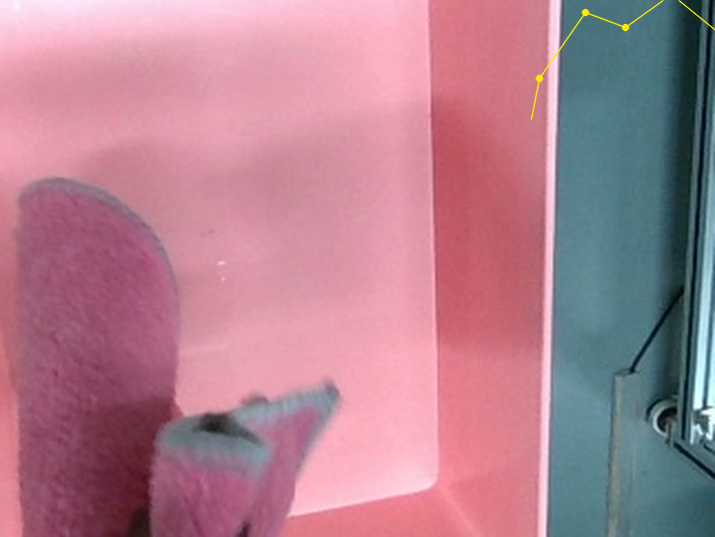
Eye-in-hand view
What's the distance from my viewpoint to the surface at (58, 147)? about 14.6 inches
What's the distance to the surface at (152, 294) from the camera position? about 7.7 inches
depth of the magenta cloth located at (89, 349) about 7.3 inches
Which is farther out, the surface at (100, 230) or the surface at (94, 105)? the surface at (94, 105)
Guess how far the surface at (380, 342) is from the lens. about 17.9 inches
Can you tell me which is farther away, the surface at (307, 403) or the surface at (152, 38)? the surface at (152, 38)
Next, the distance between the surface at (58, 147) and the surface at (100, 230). about 7.8 inches
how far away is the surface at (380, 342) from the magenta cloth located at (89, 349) about 11.1 inches
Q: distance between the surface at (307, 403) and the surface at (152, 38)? about 9.1 inches
